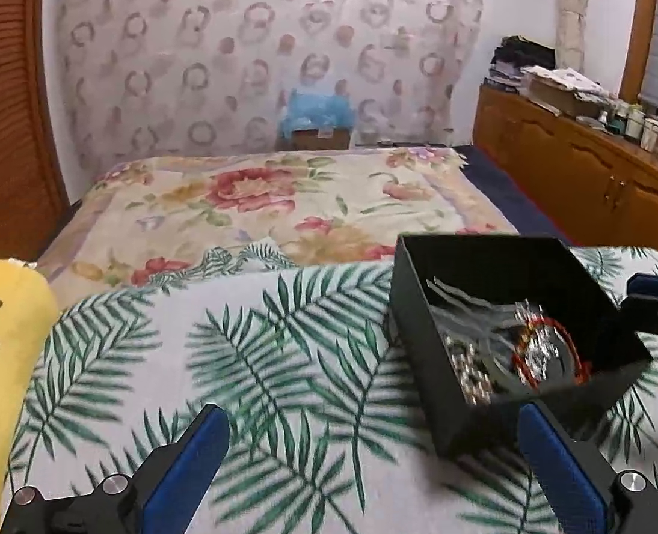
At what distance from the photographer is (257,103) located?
1.826 meters

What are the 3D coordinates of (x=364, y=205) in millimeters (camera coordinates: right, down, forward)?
(96, -170, 1010)

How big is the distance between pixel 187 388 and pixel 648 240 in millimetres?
1495

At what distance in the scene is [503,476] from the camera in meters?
0.155

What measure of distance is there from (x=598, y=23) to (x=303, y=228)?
2.020 metres

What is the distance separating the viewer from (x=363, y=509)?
14.7 centimetres

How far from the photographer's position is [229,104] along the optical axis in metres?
1.796

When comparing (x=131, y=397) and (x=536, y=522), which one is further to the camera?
(x=131, y=397)

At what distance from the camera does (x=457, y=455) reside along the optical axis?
16.5 cm

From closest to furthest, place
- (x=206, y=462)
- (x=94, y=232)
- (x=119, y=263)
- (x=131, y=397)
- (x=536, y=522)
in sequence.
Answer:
(x=206, y=462)
(x=536, y=522)
(x=131, y=397)
(x=119, y=263)
(x=94, y=232)

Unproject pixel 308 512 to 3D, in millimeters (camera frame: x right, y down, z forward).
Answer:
(-13, 115, 146)

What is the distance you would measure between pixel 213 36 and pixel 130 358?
1.884 meters

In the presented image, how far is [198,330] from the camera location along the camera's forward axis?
0.242m

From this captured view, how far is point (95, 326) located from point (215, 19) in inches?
73.21

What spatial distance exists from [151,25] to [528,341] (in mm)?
2068

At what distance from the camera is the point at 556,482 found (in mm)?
70

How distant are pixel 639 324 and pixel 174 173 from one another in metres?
1.279

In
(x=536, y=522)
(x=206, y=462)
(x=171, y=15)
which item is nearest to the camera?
(x=206, y=462)

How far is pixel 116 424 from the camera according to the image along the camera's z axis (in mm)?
180

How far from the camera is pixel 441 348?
16.3 centimetres

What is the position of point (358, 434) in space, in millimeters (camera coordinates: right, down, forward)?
(14, 89, 181)

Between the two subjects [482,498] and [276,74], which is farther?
[276,74]

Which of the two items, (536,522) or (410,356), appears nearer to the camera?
(536,522)
